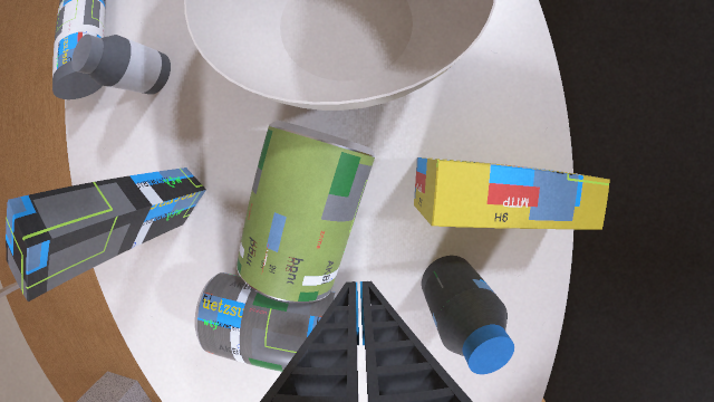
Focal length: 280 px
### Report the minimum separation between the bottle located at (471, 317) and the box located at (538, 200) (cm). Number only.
4.3

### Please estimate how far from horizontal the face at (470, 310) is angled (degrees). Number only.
61

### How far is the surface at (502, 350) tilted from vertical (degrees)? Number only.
90

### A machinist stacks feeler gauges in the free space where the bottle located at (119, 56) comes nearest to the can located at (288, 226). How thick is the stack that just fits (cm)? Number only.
14.0

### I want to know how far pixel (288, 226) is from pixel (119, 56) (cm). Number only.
19.4

